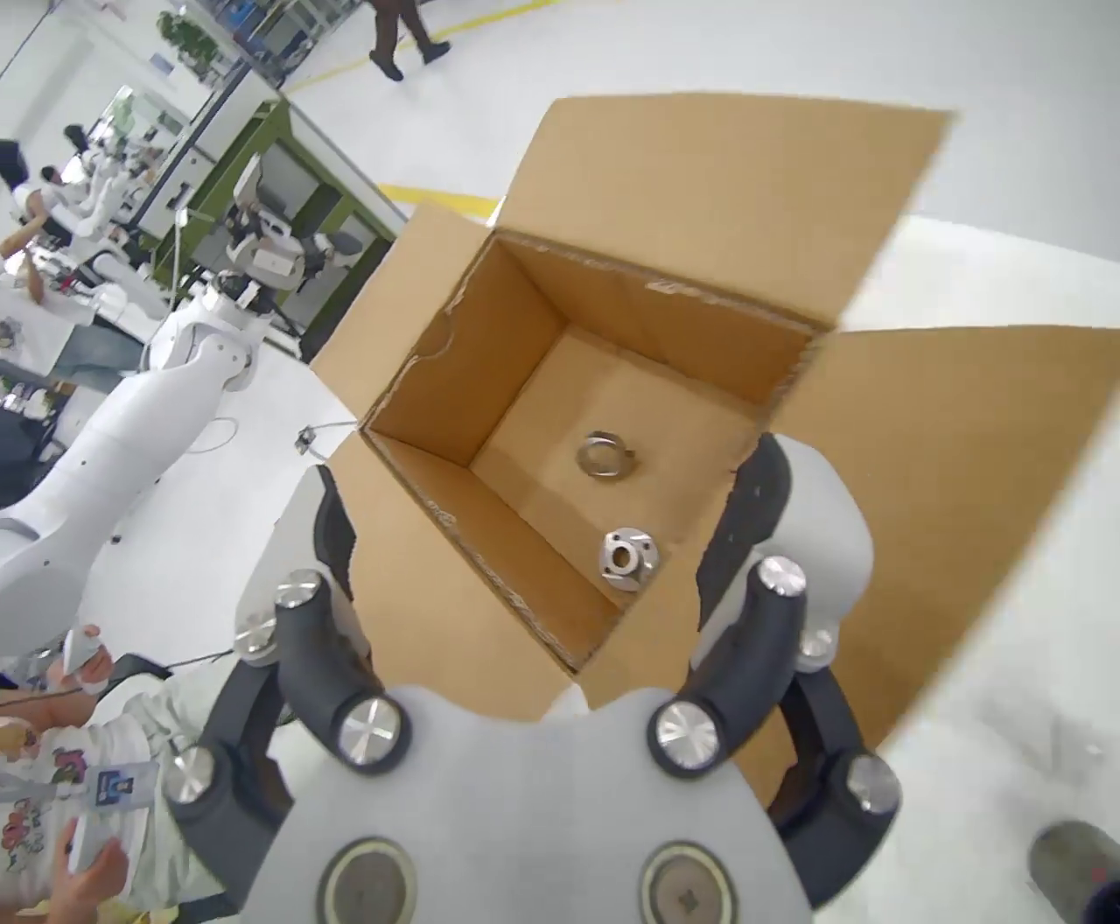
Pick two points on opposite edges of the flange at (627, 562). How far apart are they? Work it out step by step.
Physical size ≈ 5.7 cm
Opposite edges: (622, 591), (635, 529)
Size in the image = √((635 - 622)² + (591 - 529)²) = 63 px
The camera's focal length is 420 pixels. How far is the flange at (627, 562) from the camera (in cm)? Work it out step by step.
Depth = focal length × physical size / size in the image = 420 × 5.7 / 63 = 38.0 cm
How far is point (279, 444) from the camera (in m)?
2.01
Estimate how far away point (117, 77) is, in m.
4.00
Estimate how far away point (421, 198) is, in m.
2.13
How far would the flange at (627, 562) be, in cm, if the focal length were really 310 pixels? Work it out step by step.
Depth = focal length × physical size / size in the image = 310 × 5.7 / 63 = 28.0 cm
